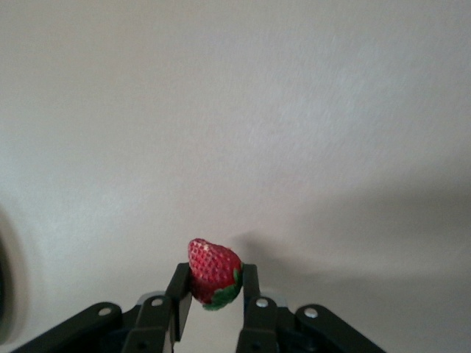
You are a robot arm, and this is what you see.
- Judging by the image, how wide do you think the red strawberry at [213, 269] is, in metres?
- 0.027 metres
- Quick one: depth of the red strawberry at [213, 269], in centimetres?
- 14.4 centimetres
